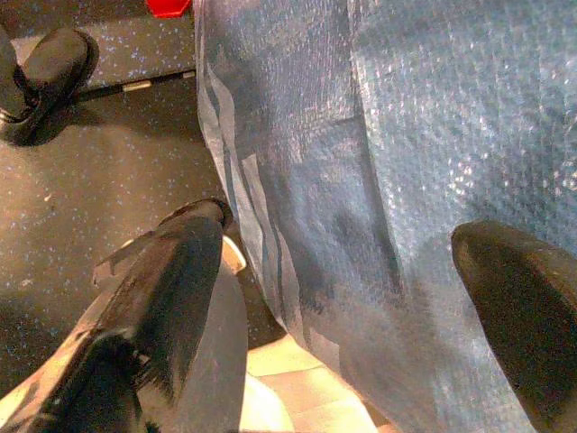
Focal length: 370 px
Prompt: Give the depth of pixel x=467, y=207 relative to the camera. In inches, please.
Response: 4.6 inches.

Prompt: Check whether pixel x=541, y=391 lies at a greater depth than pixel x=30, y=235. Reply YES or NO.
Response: NO.

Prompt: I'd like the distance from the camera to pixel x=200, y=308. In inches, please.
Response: 3.2 inches.

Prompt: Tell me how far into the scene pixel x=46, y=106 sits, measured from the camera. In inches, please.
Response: 20.8 inches.

